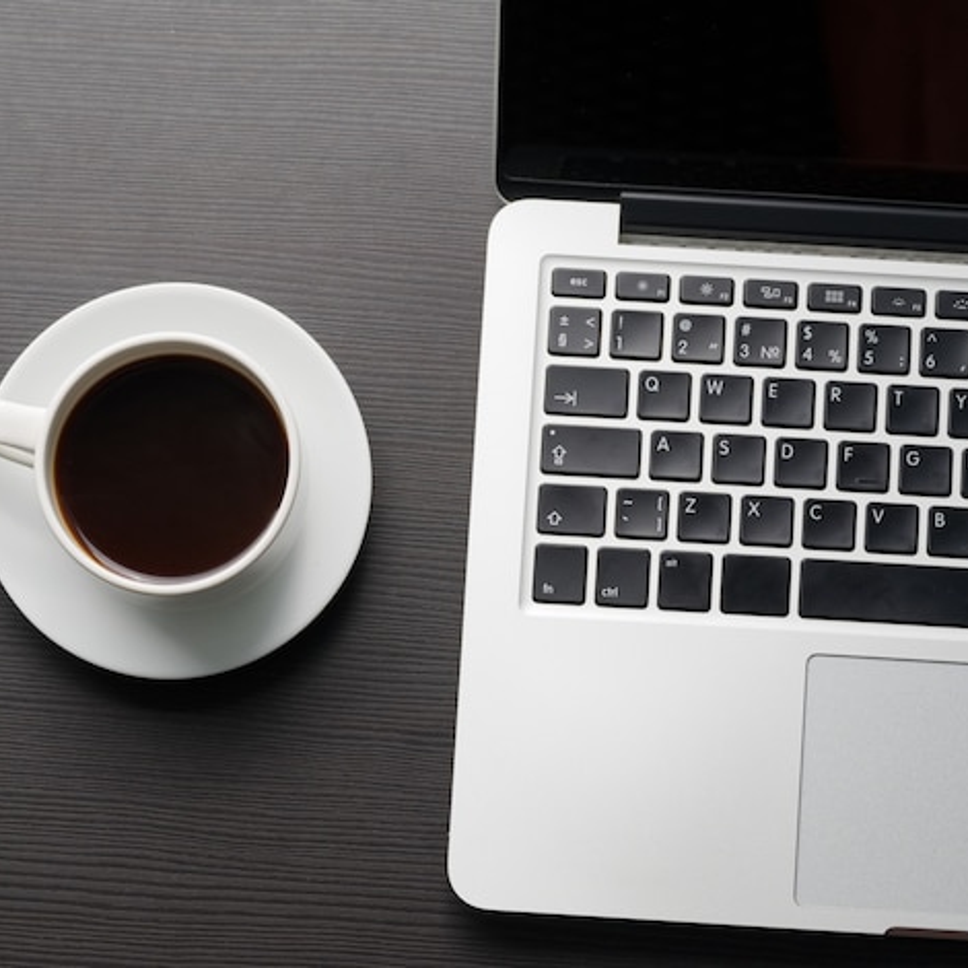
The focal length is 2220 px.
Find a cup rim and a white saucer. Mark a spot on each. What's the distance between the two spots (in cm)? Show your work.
Cup rim: at (95, 377), depth ~ 65.9 cm
White saucer: at (167, 625), depth ~ 68.1 cm
Difference across the image ~ 7.7 cm
Depth difference = 68.1 - 65.9 = 2.2 cm
Straight-line distance = sqrt(difference across the image**2 + depth difference**2) = sqrt(7.7**2 + 2.2**2) = 8.0 cm
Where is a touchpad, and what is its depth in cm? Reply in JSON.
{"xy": [903, 787], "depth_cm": 67.1}
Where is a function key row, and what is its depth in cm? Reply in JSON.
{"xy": [771, 293], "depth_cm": 68.2}
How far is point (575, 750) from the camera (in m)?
0.672
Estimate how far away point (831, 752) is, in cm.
67.3
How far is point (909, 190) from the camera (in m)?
0.689
